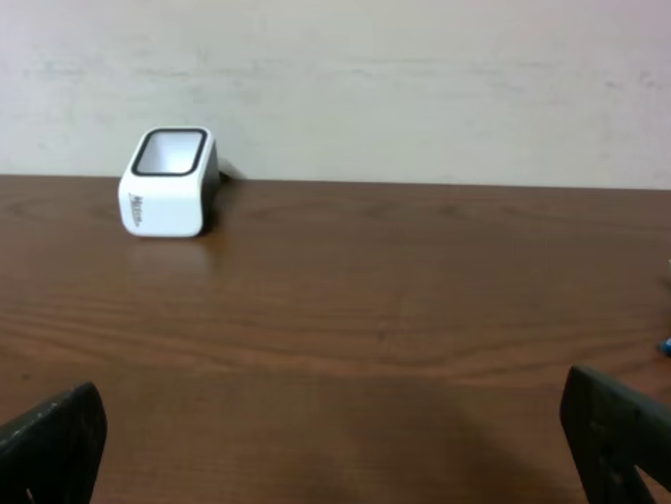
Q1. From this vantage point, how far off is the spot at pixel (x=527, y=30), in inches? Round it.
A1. 20 inches.

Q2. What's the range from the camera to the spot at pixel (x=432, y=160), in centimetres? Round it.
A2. 59 centimetres.

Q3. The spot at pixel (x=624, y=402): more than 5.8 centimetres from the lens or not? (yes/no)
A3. Yes.

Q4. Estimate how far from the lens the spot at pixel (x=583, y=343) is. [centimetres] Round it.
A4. 35 centimetres.

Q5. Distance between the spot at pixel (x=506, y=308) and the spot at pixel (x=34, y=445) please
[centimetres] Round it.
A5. 37 centimetres.

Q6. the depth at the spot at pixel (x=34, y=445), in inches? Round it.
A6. 3 inches.

